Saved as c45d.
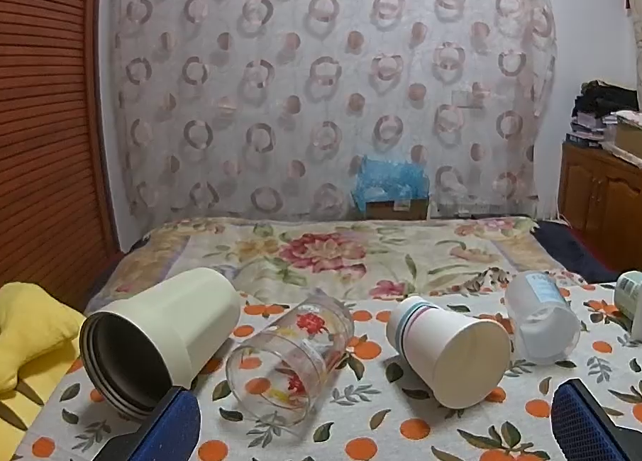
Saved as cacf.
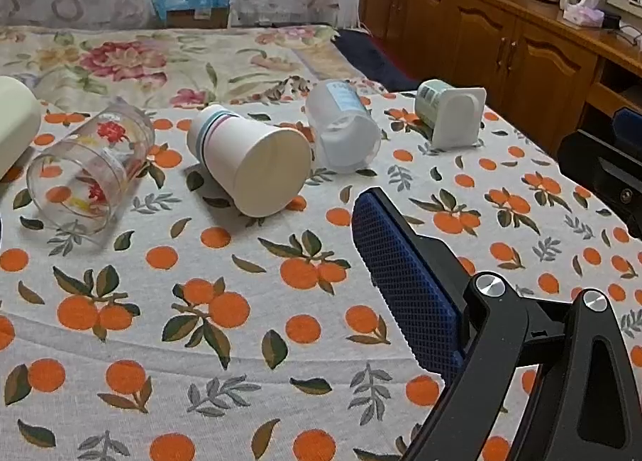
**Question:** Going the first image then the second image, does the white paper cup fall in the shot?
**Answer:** No.

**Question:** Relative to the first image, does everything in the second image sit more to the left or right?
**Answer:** Left.

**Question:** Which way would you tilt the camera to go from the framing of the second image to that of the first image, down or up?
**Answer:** Up.

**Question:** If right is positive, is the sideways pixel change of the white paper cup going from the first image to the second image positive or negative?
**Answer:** Negative.

